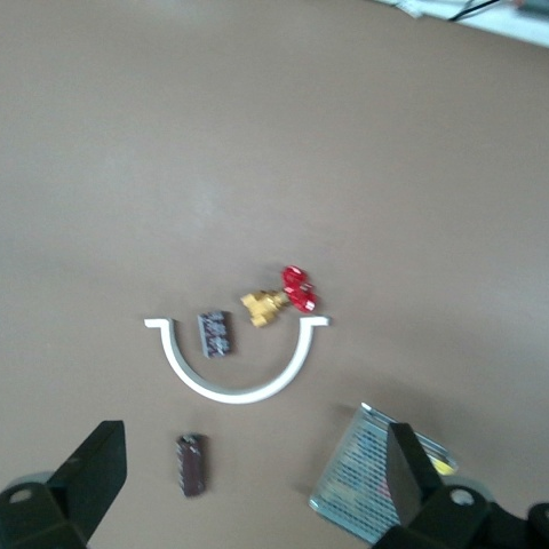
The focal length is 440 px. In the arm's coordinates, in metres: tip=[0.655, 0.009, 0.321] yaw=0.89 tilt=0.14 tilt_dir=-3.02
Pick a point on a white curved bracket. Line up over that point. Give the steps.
White curved bracket: at (207, 389)
Going straight down, the gripper lands at: (305, 341)
Error right in the picture ≈ -0.109 m
Error up in the picture ≈ -0.053 m
Picture right, in the arm's axes = (cos(yaw), sin(yaw)) = (cos(0.89), sin(0.89)) = (0.629, 0.777)
Picture up, in the arm's axes = (-sin(yaw), cos(yaw)) = (-0.777, 0.629)
Move = error right × picture right + error up × picture up = -0.109 × (0.629, 0.777) + (-0.053) × (-0.777, 0.629) = (-0.027, -0.118) m
New position = tip + move = (0.655, 0.009) + (-0.027, -0.118) = (0.628, -0.109) m
Length of the move = √((-0.027)² + (-0.118)²) = 0.121 m
Lined up before moving (within 0.02 m)? 0.121 ≥ 0.02, so no
